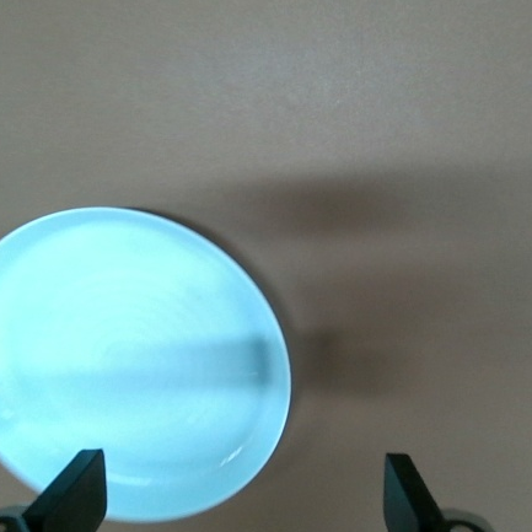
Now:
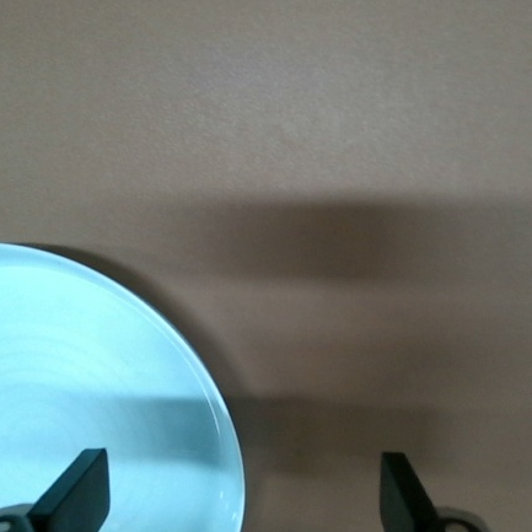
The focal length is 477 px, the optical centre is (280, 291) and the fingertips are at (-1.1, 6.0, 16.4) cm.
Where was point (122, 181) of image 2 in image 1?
[172, 152]
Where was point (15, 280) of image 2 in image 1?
[112, 235]
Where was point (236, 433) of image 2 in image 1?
[288, 359]
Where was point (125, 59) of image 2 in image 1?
[164, 59]
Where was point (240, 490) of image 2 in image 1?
[285, 402]
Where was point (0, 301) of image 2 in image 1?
[101, 251]
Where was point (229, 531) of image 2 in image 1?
[277, 430]
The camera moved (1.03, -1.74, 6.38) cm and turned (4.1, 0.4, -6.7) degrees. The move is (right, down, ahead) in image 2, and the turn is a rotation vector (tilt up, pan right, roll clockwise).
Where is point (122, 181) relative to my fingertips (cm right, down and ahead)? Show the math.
Match in image 1: (172, 152)
Lens distortion: small
Corrected for the turn = (172, 152) rotated by (-4.1, -0.4, 6.7) degrees = (185, 177)
Shift in x = 185 − 122 = 63 px
Pixels from centre = 185 − 280 = -95 px
Depth = (focal length × move right − pixels from centre × move ahead) / shift = (477 × 1.03 − (-95) × 6.38) / 63 = (491.31 − (-606.1)) / 63 = 1097.41 / 63 = 17.4 cm
Right of the camera = (x − centre x) × depth / focal length = (122 − 280) × 17.4 / 477 = -5.8 cm
Down from the camera = (y − centre y) × depth / focal length = (181 − 291) × 17.4 / 477 = -4.0 cm
From the fingertips = (right, down, depth) − fingertips = (-5.8, -4.0, 17.4) − (-1.1, 6.0, 16.4) = (-4.7, -10.0, 1.0) cm
Between the fingers? no
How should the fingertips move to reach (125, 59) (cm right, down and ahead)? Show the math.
Match in image 1: (164, 59)
Lens distortion: small
Corrected for the turn = (164, 59) rotated by (-4.1, -0.4, 6.7) degrees = (189, 88)
Shift in x = 189 − 125 = 64 px
Pixels from centre = 189 − 280 = -91 px
Depth = (focal length × move right − pixels from centre × move ahead) / shift = (477 × 1.03 − (-91) × 6.38) / 64 = (491.31 − (-580.58)) / 64 = 1071.89 / 64 = 16.7 cm
Right of the camera = (x − centre x) × depth / focal length = (125 − 280) × 16.7 / 477 = -5.4 cm
Down from the camera = (y − centre y) × depth / focal length = (59 − 291) × 16.7 / 477 = -8.1 cm
From the fingertips = (right, down, depth) − fingertips = (-5.4, -8.1, 16.7) − (-1.1, 6.0, 16.4) = (-4.3, -14.1, 0.3) cm
Between the fingers? no
